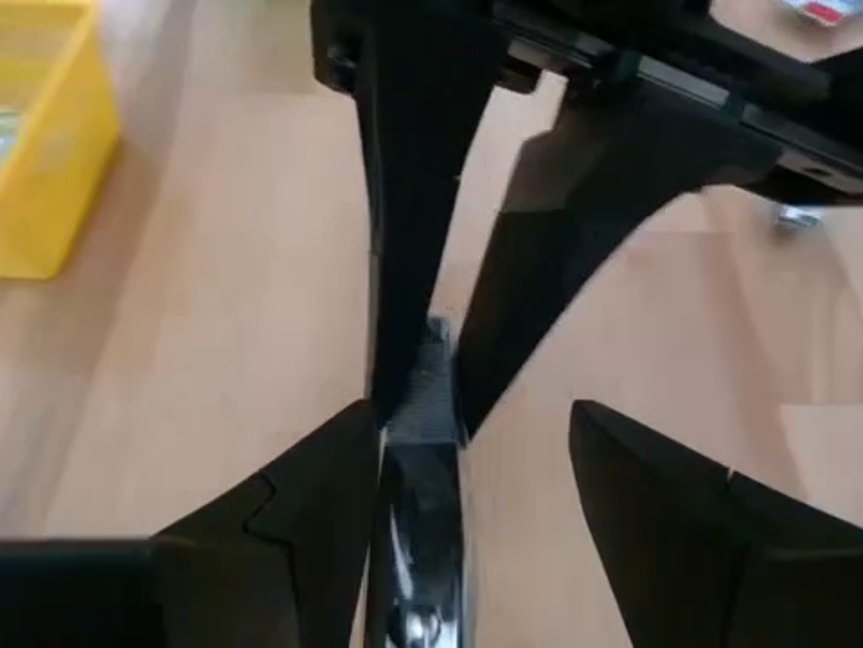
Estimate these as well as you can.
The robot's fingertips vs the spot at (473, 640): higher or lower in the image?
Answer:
higher
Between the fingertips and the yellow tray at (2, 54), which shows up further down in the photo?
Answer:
the fingertips
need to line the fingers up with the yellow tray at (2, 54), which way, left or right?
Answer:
left
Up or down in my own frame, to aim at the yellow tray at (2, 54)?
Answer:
up
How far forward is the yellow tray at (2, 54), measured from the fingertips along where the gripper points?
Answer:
7.2 inches
